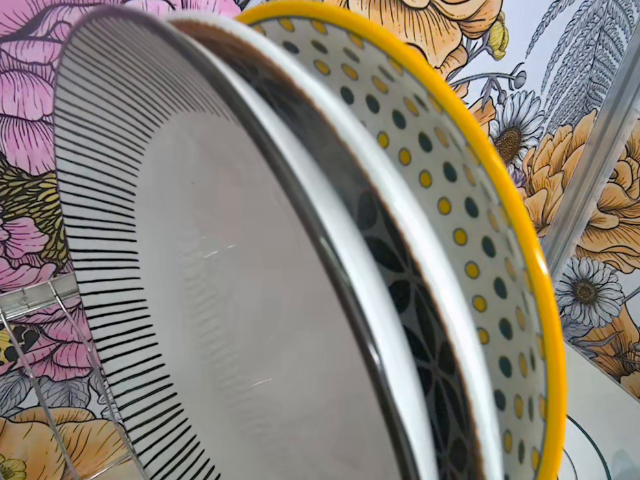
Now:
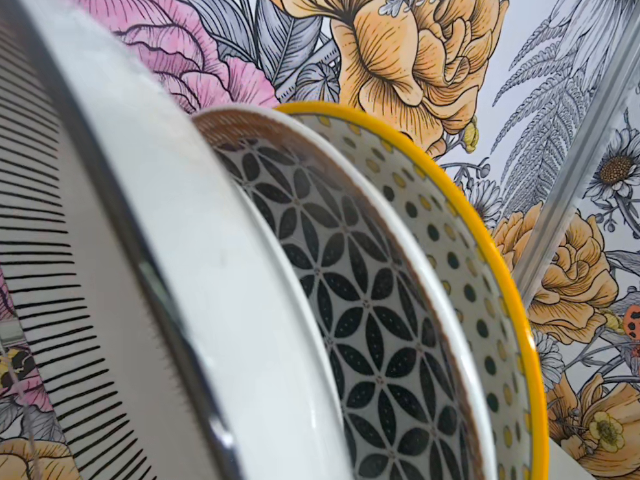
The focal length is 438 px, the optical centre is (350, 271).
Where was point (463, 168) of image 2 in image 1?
[491, 80]
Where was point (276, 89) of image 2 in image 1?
[243, 8]
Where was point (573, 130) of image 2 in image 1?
[634, 15]
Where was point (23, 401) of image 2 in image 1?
[32, 373]
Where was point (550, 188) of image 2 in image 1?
[605, 91]
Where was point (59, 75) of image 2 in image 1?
moved
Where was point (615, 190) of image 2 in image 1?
out of view
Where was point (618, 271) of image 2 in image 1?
out of view
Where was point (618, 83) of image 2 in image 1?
out of view
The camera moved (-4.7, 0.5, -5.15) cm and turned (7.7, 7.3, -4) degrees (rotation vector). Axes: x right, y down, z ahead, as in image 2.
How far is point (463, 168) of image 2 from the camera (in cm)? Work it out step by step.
Same point in image 1: (491, 80)
Lens distortion: small, but non-square pixels can throw off triangulation
Estimated depth ≈ 60.7 cm
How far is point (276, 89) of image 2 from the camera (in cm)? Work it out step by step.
Same point in image 1: (243, 8)
Lens distortion: small, but non-square pixels can throw off triangulation
Estimated depth ≈ 39.9 cm
